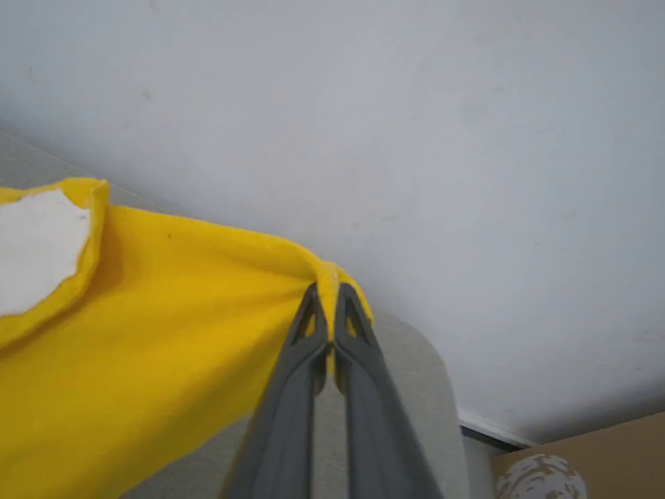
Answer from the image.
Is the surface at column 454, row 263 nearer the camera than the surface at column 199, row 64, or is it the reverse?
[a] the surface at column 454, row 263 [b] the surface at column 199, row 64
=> b
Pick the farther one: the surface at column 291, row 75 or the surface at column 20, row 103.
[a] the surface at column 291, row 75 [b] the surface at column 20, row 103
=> b
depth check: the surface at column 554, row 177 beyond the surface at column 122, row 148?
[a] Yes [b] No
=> b
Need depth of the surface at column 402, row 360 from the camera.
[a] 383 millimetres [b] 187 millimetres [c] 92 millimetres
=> a
